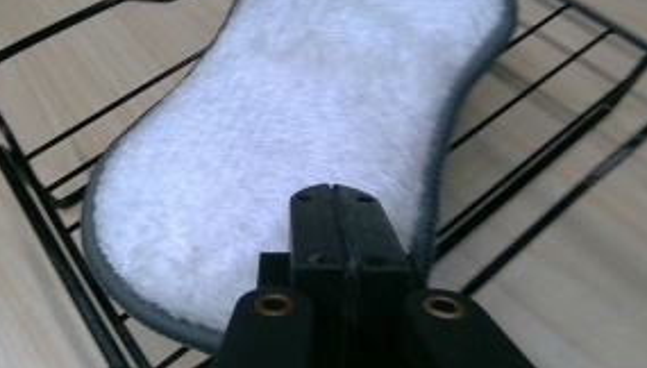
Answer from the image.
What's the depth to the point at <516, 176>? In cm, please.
approximately 19.2 centimetres
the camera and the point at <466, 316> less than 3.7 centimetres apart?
no
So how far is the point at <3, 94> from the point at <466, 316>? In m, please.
approximately 0.230 metres
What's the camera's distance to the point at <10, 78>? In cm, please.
approximately 22.0 centimetres
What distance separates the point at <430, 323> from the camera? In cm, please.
approximately 6.7 centimetres
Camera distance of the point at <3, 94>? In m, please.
approximately 0.216 metres
